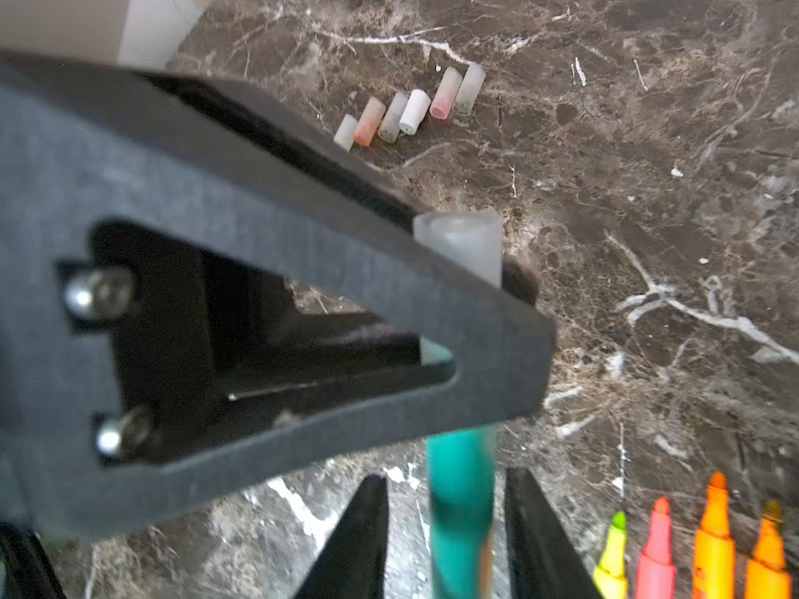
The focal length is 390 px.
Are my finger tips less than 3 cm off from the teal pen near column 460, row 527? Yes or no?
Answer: Yes.
